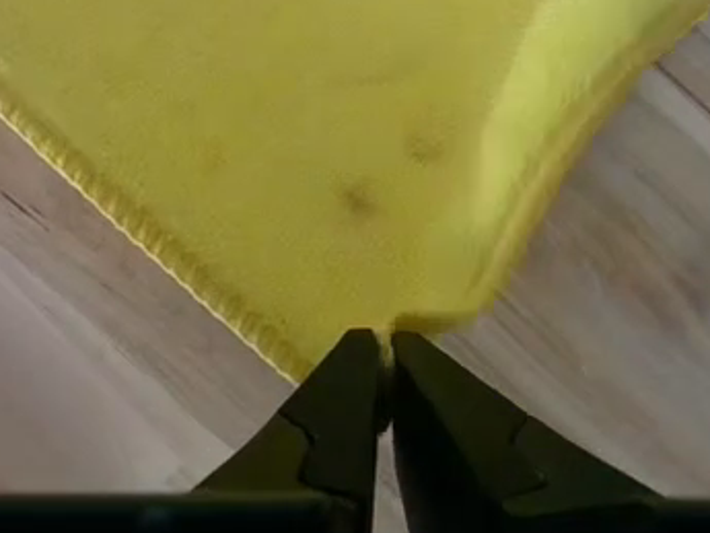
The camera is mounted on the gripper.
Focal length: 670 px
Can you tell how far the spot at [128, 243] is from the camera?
About 20.3 centimetres
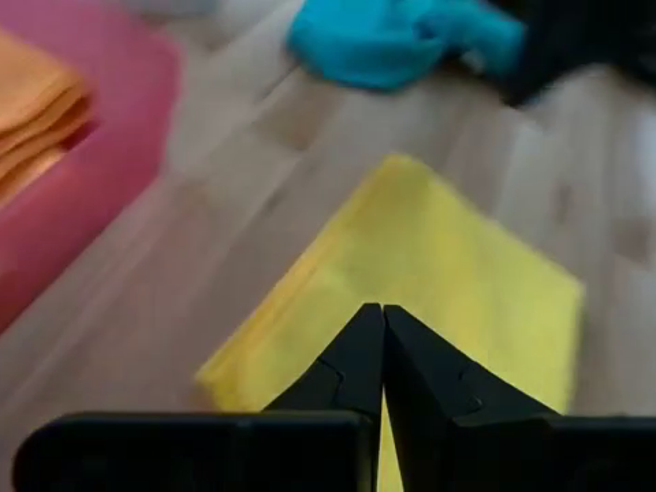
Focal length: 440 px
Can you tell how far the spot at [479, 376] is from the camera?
About 6.7 centimetres
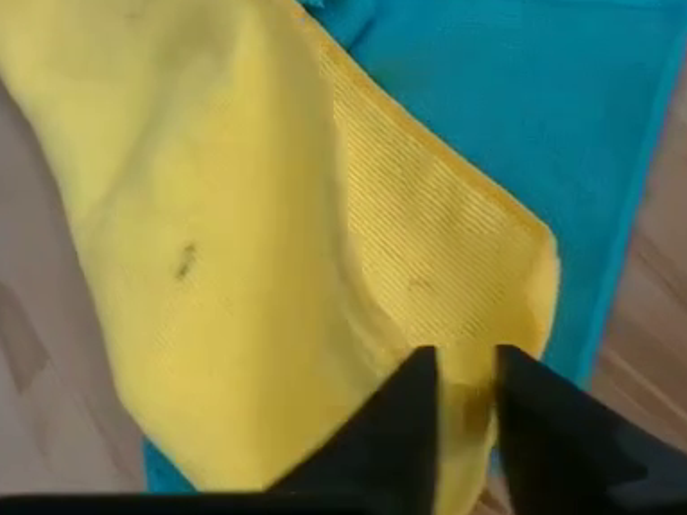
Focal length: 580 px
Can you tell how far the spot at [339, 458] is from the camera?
About 6.4 centimetres
